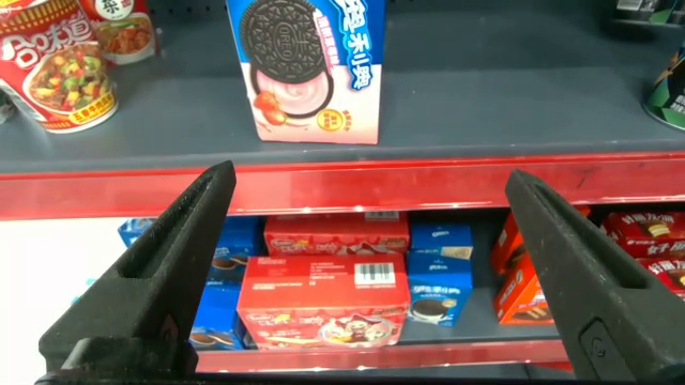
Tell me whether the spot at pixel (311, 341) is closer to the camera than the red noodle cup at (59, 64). nope
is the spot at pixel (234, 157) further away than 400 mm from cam nope
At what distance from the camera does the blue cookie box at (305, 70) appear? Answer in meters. 0.217
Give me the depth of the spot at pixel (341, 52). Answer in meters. 0.208
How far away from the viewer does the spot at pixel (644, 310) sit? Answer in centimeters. 6.9
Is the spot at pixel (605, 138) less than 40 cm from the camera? yep
